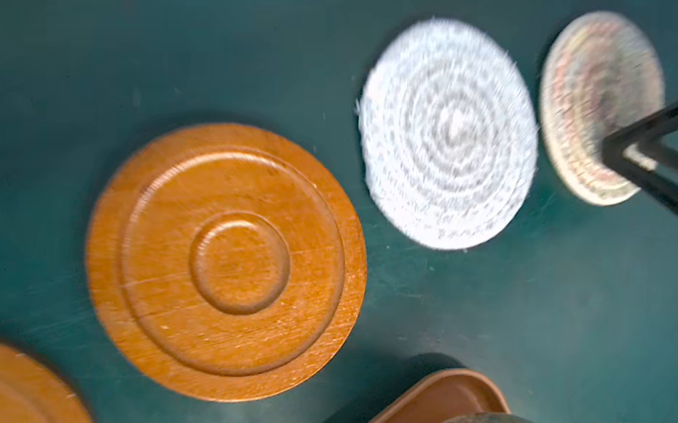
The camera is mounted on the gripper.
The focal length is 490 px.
Q1. Find the distance between the spot at pixel (586, 364) and the camera.
A) 39.6 cm
B) 13.7 cm
C) 19.5 cm
D) 27.8 cm
A1. D

Q2. Find the distance between the spot at pixel (317, 201) and the camera.
A) 22.7 cm
B) 15.1 cm
C) 34.0 cm
A2. A

Q3. Find the distance between the spot at pixel (238, 146) and the camera.
A) 40.5 cm
B) 21.9 cm
C) 74.8 cm
D) 11.8 cm
A3. B

Q4. Find the distance between the spot at pixel (40, 164) and the camera.
A) 20.7 cm
B) 32.2 cm
C) 50.2 cm
A4. A

Q5. Find the distance between the spot at pixel (443, 363) and the camera.
A) 25.0 cm
B) 12.2 cm
A5. A

